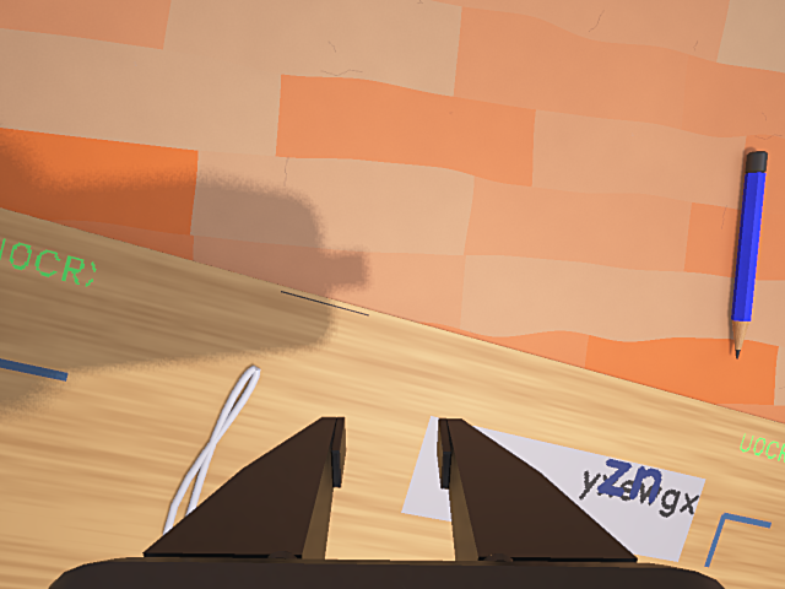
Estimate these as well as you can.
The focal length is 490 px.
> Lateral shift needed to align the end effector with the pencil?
Right by 0.193m
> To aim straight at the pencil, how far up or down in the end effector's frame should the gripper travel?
Up by 0.012m
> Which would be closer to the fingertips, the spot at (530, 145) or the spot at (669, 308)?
The spot at (530, 145)
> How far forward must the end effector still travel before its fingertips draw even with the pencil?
0.145m
